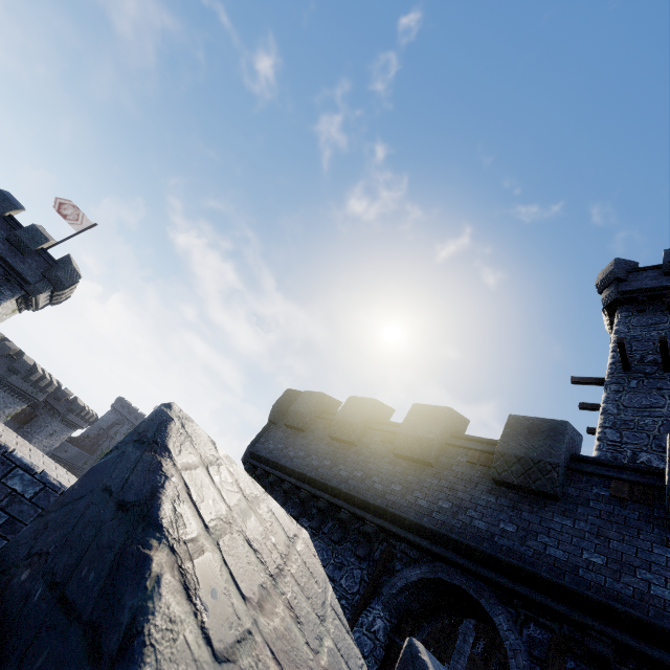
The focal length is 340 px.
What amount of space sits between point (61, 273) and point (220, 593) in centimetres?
2957

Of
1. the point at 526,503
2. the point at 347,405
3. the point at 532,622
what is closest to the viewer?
the point at 532,622

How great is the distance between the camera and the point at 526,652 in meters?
5.93

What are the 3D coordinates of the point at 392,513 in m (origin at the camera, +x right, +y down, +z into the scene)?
(1.51, 4.73, 8.88)

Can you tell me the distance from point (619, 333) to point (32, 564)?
20.6 m

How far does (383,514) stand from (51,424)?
67360 millimetres

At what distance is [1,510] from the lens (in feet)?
11.9

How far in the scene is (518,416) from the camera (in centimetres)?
862

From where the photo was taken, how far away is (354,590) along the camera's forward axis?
8328mm

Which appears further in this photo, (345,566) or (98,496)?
(345,566)

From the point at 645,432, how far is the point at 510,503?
8297 millimetres

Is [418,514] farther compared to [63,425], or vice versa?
[63,425]

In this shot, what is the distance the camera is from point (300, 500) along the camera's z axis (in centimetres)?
1134

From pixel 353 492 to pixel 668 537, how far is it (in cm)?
684

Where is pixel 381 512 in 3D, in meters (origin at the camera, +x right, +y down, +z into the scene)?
(1.27, 4.83, 9.12)

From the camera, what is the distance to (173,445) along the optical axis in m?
1.36

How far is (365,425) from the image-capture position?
39.0 ft

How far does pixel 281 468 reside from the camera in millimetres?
12844

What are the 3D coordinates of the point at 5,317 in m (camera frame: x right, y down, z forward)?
(-27.18, -1.43, 27.66)

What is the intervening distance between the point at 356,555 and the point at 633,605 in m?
5.65

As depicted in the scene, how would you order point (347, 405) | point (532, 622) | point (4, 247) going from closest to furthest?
point (532, 622), point (347, 405), point (4, 247)

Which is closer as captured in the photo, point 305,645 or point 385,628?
point 305,645

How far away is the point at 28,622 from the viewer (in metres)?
0.84
